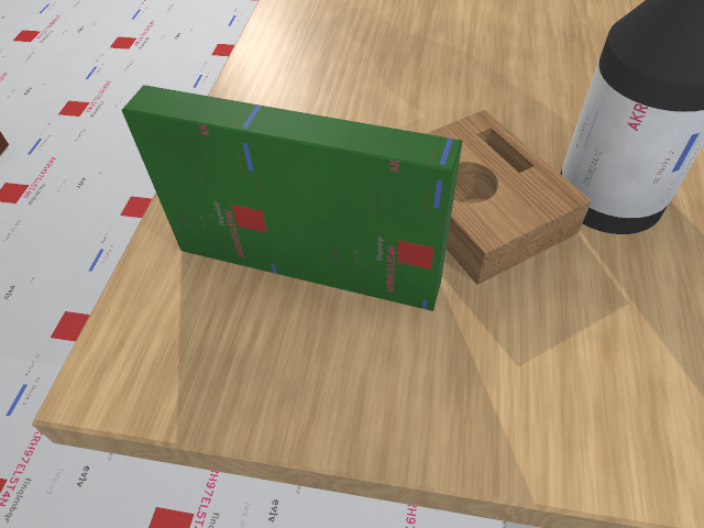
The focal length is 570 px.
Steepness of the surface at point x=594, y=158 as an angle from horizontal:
90 degrees
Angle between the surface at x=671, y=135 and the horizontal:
90 degrees
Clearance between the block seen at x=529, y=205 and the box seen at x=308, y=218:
1.8 cm
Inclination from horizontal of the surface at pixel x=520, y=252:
90 degrees
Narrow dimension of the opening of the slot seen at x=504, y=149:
1.2 cm
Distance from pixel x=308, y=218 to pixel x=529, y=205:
13.1 cm
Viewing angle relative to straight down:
38 degrees
